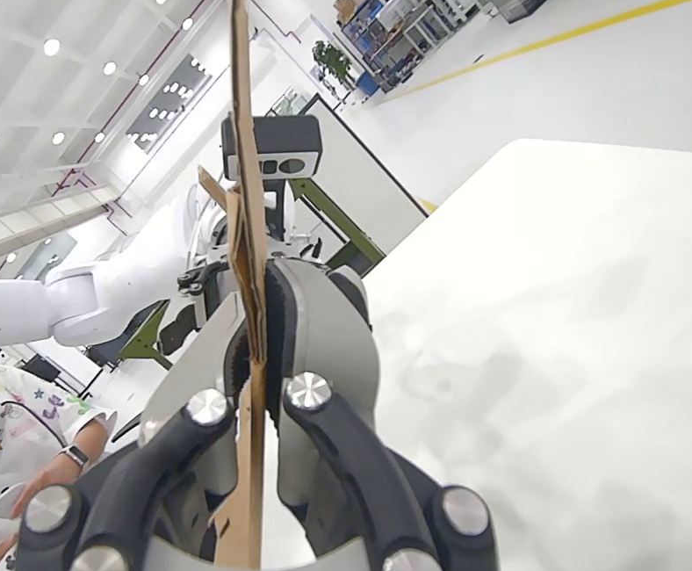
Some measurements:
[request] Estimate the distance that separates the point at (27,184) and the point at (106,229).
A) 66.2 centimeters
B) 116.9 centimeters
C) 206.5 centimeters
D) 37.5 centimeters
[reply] B)
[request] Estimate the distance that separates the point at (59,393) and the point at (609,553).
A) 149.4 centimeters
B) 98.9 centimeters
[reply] B)
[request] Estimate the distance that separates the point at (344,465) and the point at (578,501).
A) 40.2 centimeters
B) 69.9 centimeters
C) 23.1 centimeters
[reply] C)
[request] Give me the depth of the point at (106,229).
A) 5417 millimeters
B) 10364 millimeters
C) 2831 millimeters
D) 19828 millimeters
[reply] A)
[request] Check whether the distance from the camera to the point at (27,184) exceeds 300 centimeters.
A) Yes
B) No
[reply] A)
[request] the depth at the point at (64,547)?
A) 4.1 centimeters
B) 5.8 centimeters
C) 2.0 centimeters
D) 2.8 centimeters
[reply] B)
